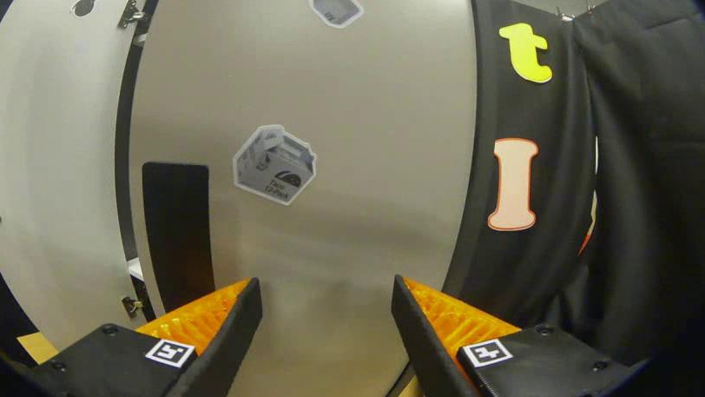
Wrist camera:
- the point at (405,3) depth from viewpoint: 6.7 inches
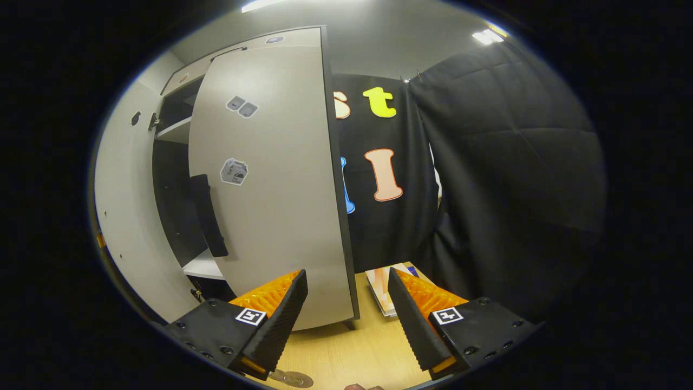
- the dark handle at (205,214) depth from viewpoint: 6.7 inches
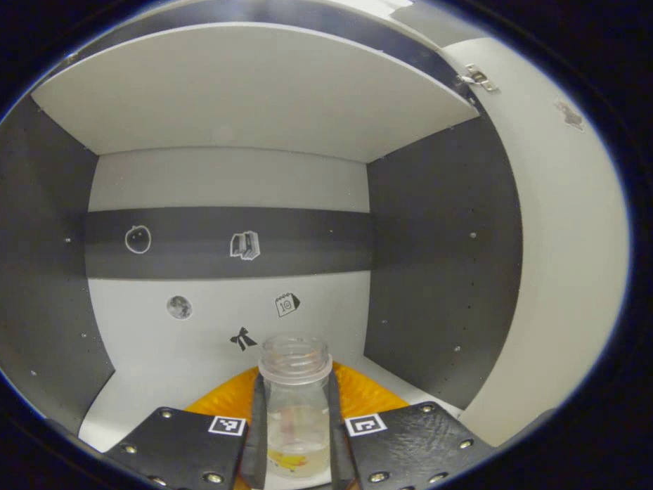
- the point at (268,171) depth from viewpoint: 13.6 inches
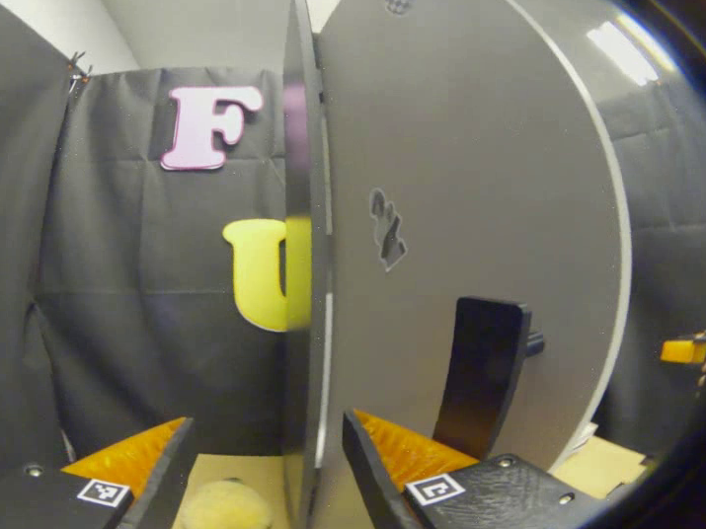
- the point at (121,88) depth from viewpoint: 27.1 inches
